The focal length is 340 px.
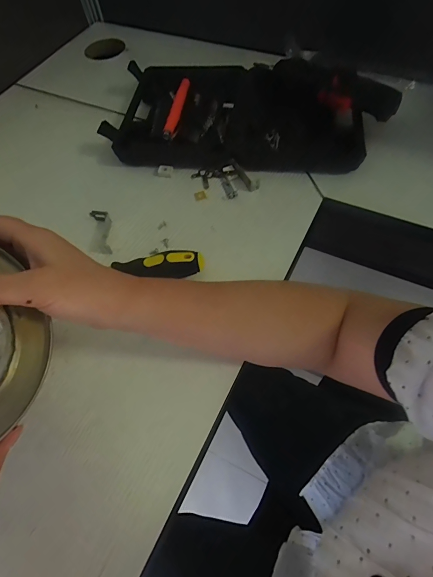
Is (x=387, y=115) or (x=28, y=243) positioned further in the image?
(x=387, y=115)

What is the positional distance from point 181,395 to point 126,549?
0.13 meters

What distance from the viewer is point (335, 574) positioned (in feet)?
0.80

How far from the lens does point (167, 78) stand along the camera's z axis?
564 mm

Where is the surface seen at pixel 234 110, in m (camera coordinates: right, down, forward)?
(0.028, -0.271, 0.521)

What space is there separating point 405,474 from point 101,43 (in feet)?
2.74

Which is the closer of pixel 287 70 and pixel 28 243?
pixel 28 243

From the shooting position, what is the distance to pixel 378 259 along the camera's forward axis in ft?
1.71

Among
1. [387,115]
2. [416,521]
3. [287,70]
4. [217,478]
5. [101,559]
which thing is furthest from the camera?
[217,478]

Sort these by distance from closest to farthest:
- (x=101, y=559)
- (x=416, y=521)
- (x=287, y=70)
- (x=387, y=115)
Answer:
1. (x=416, y=521)
2. (x=101, y=559)
3. (x=387, y=115)
4. (x=287, y=70)

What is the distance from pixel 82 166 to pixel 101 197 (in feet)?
0.26

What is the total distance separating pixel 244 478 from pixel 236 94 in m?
0.92

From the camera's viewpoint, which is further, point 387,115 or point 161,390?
point 387,115

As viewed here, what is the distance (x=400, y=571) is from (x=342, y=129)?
46.0 centimetres

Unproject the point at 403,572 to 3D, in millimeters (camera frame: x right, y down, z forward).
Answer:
(120, 183, 220)

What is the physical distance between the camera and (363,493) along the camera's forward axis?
0.898ft

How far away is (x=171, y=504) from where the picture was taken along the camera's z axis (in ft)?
0.96

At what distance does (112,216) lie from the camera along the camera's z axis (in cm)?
44.9

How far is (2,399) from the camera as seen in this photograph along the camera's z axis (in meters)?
0.22

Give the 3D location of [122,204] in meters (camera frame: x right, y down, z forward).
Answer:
(-0.126, -0.112, 0.458)

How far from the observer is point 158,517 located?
11.34 inches

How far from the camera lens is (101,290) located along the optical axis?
0.768 feet

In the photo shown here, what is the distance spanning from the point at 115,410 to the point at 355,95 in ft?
1.56
